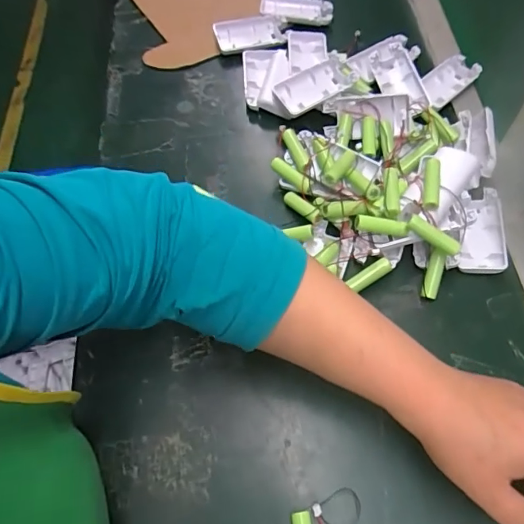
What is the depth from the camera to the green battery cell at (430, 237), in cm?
40.2
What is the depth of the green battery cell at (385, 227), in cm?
41.6
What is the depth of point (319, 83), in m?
0.490
